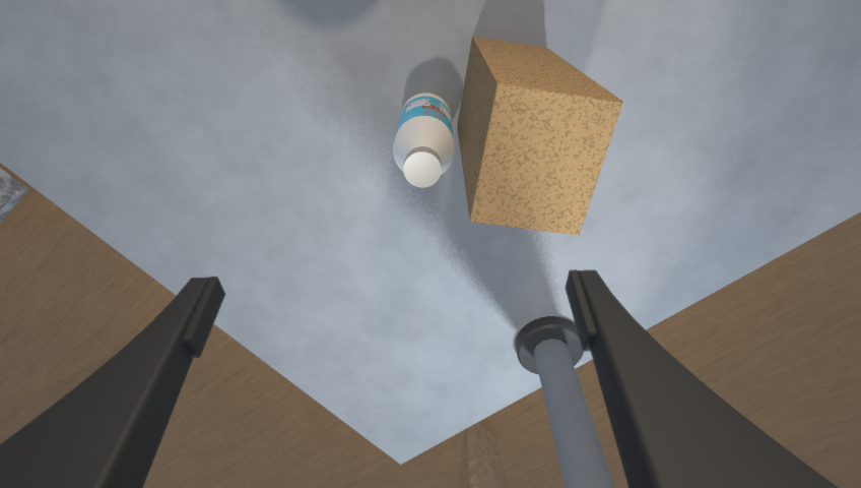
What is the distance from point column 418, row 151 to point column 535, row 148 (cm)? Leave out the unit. 10.9
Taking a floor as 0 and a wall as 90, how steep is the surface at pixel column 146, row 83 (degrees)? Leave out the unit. 0
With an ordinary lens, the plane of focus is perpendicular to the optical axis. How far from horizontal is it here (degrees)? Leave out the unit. 29
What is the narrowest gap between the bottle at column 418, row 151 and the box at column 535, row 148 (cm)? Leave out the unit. 0.7
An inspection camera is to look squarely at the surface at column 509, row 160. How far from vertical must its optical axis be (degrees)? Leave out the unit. 0
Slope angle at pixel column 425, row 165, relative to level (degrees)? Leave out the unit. 0
